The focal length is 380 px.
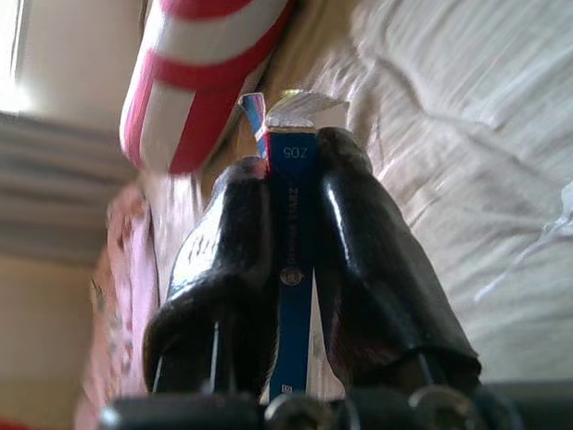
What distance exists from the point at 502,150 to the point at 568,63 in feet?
0.196

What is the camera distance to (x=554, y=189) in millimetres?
208

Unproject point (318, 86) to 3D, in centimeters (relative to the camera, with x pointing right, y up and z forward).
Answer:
(4.1, 16.8, 48.2)

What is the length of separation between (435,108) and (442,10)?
9.5 cm

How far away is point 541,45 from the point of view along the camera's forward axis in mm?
241

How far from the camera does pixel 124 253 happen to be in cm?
113.9

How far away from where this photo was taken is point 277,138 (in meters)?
0.078

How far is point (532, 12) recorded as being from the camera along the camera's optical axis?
0.829ft

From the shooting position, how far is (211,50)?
556mm

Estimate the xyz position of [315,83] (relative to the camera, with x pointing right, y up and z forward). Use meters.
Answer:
(0.038, 0.175, 0.491)

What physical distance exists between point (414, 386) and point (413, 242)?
2.6cm

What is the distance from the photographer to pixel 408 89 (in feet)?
1.141

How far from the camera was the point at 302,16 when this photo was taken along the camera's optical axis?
0.550 metres

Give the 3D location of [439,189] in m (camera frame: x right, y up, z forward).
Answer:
(0.116, 0.019, 0.283)

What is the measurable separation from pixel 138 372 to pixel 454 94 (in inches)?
29.31

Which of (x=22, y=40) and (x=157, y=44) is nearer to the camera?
(x=157, y=44)

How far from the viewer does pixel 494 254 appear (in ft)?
0.745

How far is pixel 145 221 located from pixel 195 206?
380 mm

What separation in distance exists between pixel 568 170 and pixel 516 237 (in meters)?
0.046

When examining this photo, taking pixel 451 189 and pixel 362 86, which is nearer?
pixel 451 189

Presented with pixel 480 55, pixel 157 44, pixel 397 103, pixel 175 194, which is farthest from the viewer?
pixel 175 194

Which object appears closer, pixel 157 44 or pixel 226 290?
pixel 226 290

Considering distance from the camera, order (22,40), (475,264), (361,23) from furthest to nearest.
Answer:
(22,40) > (361,23) > (475,264)
